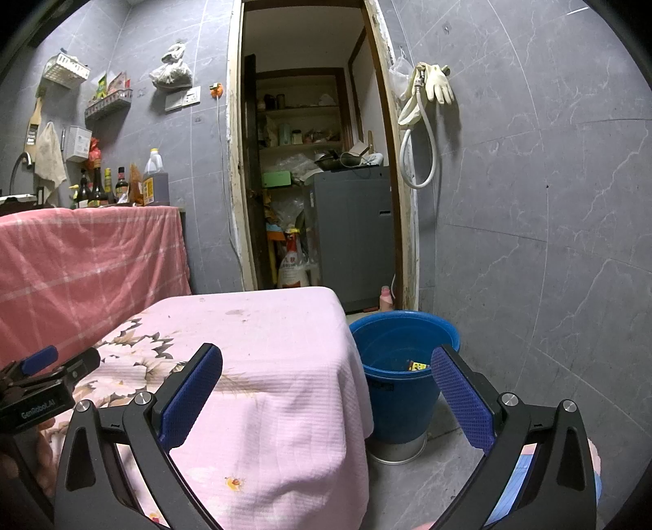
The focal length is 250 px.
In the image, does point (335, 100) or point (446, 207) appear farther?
point (335, 100)

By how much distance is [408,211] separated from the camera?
1.031 meters

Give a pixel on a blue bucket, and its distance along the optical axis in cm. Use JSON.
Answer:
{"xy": [401, 378], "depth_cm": 40.4}

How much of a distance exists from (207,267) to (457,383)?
1.030 metres

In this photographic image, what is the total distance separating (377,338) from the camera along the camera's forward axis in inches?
25.51

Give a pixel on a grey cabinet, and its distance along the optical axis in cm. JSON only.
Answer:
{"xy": [351, 231], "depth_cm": 139.0}

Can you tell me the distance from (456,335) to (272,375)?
0.413 metres

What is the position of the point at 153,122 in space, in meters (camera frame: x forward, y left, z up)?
(0.768, 0.749, 0.657)

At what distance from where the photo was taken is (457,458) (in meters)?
0.494

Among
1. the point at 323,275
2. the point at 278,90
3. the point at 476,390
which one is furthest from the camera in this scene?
the point at 278,90

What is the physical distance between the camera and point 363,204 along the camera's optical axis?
1.369 metres

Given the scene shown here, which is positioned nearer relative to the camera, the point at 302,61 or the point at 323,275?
the point at 323,275

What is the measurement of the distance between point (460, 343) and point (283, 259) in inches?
55.41

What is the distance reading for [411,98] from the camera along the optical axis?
30.61 inches

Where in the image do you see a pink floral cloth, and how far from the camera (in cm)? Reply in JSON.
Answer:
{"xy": [260, 345], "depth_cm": 32.3}

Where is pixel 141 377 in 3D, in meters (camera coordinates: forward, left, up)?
(0.248, 0.245, -0.141)

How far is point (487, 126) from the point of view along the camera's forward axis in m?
0.570

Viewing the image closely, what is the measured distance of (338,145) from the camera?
6.952 feet

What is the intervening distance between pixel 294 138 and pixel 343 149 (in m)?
0.462

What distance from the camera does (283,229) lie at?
81.69 inches
